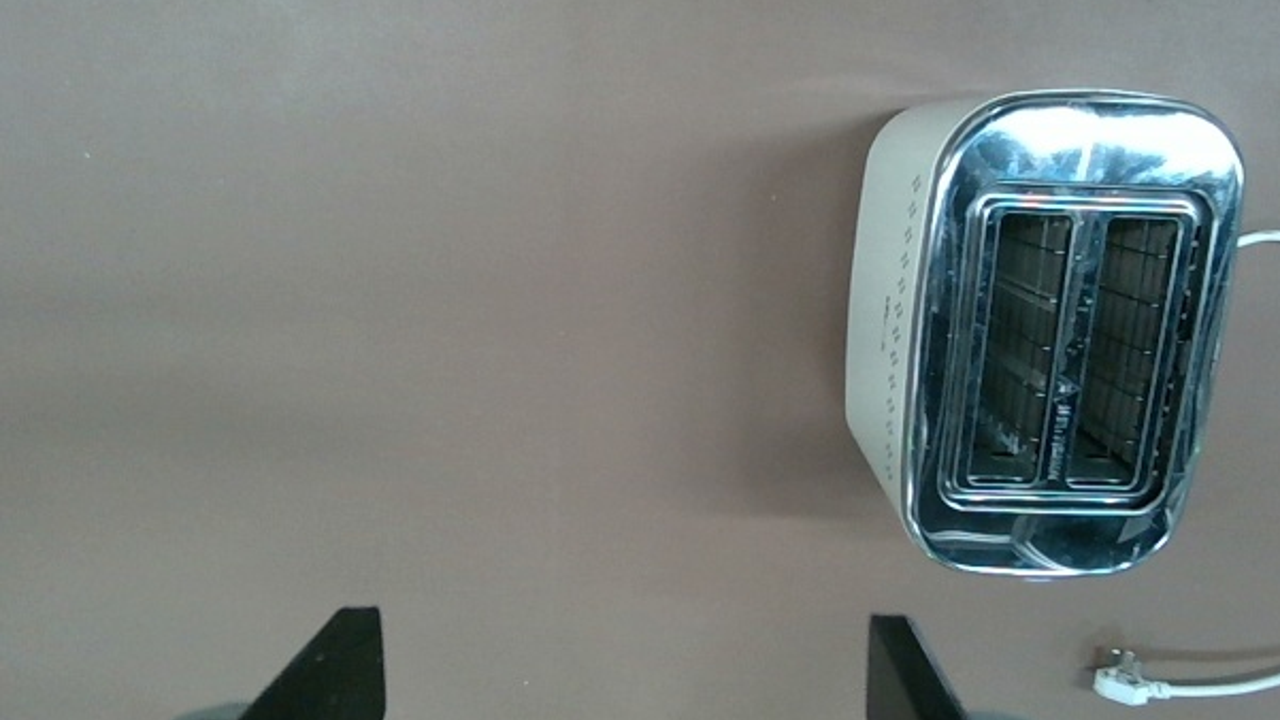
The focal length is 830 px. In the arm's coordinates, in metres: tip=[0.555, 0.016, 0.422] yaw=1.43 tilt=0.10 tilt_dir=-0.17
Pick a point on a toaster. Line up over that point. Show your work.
Toaster: pixel (1044, 258)
Spot straight below the gripper: (666, 290)
Gap right in the image ≈ 0.190 m
Gap up in the image ≈ 0.040 m
Image right, in the arm's axes = (cos(yaw), sin(yaw)) = (cos(1.43), sin(1.43)) = (0.140, 0.990)
Image up, in the arm's axes = (-sin(yaw), cos(yaw)) = (-0.990, 0.140)
Move = gap right × image right + gap up × image up = 0.190 × (0.140, 0.990) + 0.040 × (-0.990, 0.140) = (-0.013, 0.194) m
New position = tip + move = (0.555, 0.016) + (-0.013, 0.194) = (0.542, 0.210) m
Distance to move = √((-0.013)² + 0.194²) = 0.194 m
Lined up already (within 0.02 m)? 0.194 ≥ 0.02, so no
